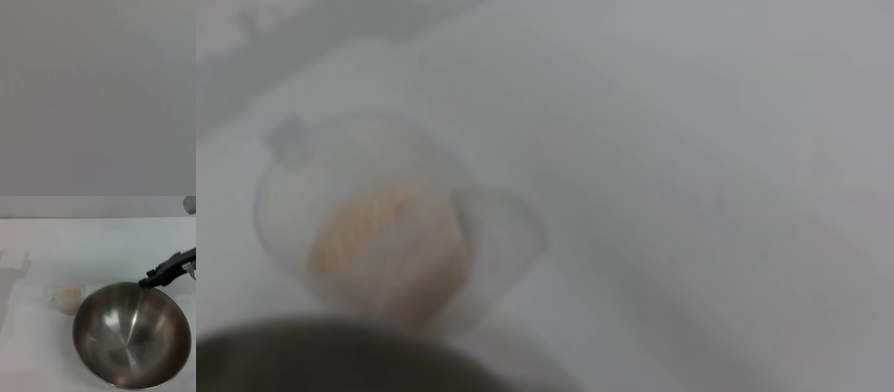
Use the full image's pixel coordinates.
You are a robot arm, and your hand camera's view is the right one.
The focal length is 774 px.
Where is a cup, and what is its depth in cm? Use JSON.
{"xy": [392, 222], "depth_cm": 32.7}
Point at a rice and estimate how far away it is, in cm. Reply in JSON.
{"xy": [387, 254], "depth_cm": 31.8}
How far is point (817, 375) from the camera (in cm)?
27.7
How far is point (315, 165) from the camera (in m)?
0.36
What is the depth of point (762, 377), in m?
0.28
